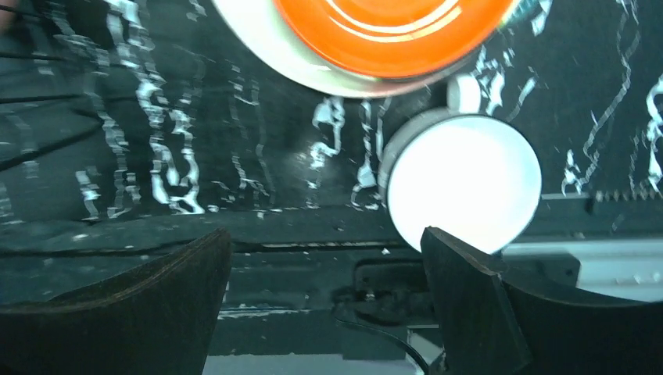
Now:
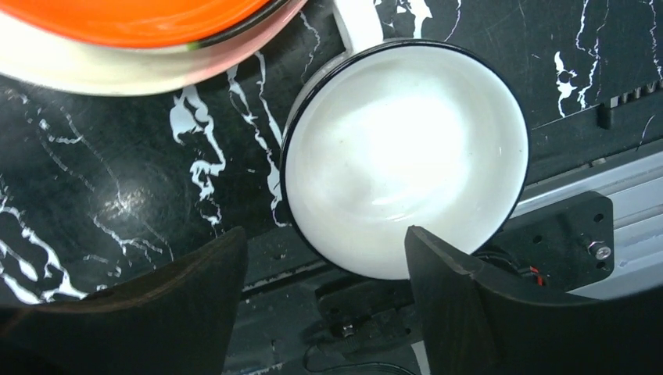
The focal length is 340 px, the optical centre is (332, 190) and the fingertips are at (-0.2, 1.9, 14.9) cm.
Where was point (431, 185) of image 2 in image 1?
[464, 212]
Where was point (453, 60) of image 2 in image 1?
[512, 135]
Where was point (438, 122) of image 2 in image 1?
[486, 172]
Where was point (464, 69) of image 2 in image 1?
[516, 143]
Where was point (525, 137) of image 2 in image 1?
[537, 199]
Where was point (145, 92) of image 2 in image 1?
[319, 89]
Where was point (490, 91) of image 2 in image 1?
[527, 160]
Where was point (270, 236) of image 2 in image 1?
[338, 211]
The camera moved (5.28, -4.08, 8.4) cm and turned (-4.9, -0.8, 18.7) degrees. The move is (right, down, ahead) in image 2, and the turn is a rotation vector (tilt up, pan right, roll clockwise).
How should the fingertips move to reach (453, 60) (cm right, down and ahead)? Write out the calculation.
Same point in image 1: (512, 135)
Lens distortion: small
Without the rotation = (512, 135) rotated by (4.9, 0.8, -18.7) degrees = (490, 47)
Disparity in x = 490 - 453 = 37 px
Pixels from centre = 490 - 332 = 158 px
Depth = (focal length × move right - pixels from centre × move ahead) / disparity = (340 × 5.28 - 158 × 8.4) / 37 = (1795.2 - 1327.2) / 37 = 468 / 37 = 12.6 cm
Right of the camera = (x - centre x) × depth / focal length = (453 - 332) × 12.6 / 340 = 4.5 cm
Down from the camera = (y - centre y) × depth / focal length = (60 - 190) × 12.6 / 340 = -4.8 cm
Offset = (right, down, depth) - fingertips = (4.5, -4.8, 12.6) - (-0.2, 1.9, 14.9) = (4.7, -6.7, -2.3) cm
Between the fingers? no
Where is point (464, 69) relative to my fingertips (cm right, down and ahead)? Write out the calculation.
Same point in image 1: (516, 143)
Lens distortion: small
Without the rotation = (516, 143) rotated by (4.9, 0.8, -18.7) degrees = (496, 53)
Disparity in x = 496 - 464 = 32 px
Pixels from centre = 496 - 332 = 164 px
Depth = (focal length × move right - pixels from centre × move ahead) / disparity = (340 × 5.28 - 164 × 8.4) / 32 = (1795.2 - 1377.6) / 32 = 417.6 / 32 = 13.1 cm
Right of the camera = (x - centre x) × depth / focal length = (464 - 332) × 13.1 / 340 = 5.1 cm
Down from the camera = (y - centre y) × depth / focal length = (69 - 190) × 13.1 / 340 = -4.7 cm
Offset = (right, down, depth) - fingertips = (5.1, -4.7, 13.1) - (-0.2, 1.9, 14.9) = (5.3, -6.6, -1.8) cm
Between the fingers? no
